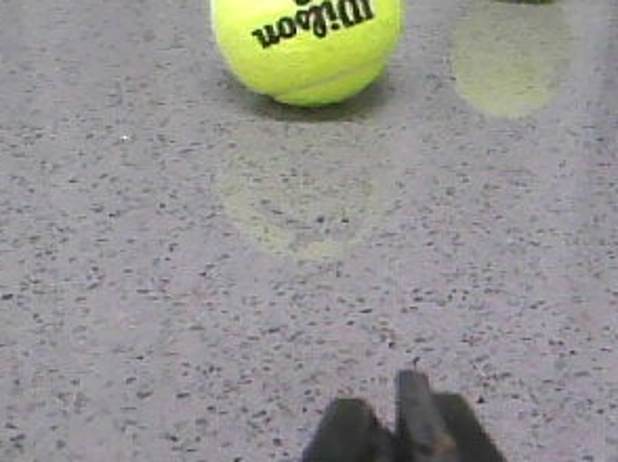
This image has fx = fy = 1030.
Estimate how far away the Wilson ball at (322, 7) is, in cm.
35.1
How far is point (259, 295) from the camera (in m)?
0.264
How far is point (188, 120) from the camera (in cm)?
36.4
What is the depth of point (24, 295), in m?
0.260
